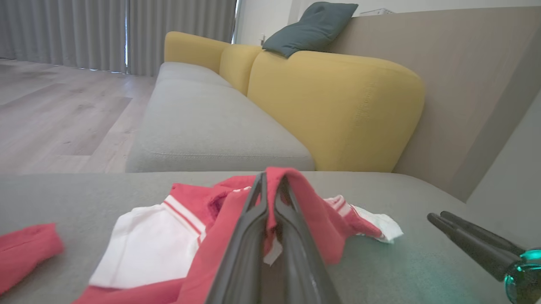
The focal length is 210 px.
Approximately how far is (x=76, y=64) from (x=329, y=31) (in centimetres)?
343.0

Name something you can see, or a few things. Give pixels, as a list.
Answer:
- cloth (295, 191)

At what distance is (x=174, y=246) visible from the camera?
8.72 inches

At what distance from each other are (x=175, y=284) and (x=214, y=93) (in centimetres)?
107.1

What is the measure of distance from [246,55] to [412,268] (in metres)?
1.677

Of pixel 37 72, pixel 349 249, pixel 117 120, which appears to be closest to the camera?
pixel 349 249

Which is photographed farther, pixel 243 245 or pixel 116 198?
pixel 116 198

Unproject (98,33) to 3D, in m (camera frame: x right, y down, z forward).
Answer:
(-2.287, -1.590, 2.732)

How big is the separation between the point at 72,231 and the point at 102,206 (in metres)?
0.049

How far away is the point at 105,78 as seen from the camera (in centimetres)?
250.4

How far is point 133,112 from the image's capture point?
1654 millimetres

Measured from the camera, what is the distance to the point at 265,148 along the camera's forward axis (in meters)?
0.650

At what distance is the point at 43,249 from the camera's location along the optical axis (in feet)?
0.570

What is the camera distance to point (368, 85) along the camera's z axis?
0.626m

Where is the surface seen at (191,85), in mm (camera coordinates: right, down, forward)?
(-450, -377, 1204)

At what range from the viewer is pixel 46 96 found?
159.4 cm

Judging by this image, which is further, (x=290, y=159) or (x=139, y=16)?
(x=139, y=16)

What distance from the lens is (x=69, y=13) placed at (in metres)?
2.530
